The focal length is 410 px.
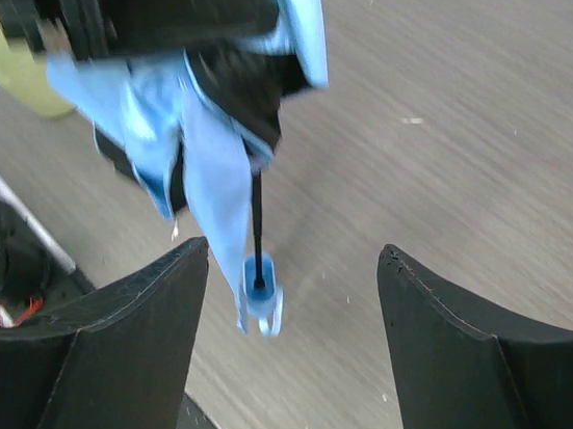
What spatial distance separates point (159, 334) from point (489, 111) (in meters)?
0.46

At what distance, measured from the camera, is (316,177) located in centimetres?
44.6

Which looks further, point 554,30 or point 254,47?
point 554,30

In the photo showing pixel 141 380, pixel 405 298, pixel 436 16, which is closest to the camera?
pixel 141 380

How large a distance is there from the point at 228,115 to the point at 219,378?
0.30 m

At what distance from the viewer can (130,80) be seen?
169 millimetres

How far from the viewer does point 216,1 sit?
6.12 inches

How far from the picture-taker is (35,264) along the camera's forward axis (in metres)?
0.42

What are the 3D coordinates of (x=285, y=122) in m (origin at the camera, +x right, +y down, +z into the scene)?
(-0.001, -0.107, 0.468)

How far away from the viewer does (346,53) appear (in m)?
0.49

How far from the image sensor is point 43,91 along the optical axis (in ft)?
1.49

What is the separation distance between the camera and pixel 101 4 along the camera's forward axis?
0.13m

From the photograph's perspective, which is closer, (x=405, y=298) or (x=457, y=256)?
(x=405, y=298)

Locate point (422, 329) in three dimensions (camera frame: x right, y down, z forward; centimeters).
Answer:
(3.3, 2.8, 9.7)

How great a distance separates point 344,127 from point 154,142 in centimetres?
31.1

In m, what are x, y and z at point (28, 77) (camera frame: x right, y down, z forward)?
(-0.273, -0.145, 0.431)

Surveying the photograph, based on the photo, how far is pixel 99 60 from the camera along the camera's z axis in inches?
5.24

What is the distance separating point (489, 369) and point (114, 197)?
0.46 m

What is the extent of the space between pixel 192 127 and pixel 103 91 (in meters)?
0.06

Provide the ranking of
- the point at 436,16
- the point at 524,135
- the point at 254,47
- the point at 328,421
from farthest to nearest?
1. the point at 436,16
2. the point at 524,135
3. the point at 328,421
4. the point at 254,47

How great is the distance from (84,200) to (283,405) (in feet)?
1.01

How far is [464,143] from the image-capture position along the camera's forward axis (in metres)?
0.44

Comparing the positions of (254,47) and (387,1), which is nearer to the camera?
(254,47)
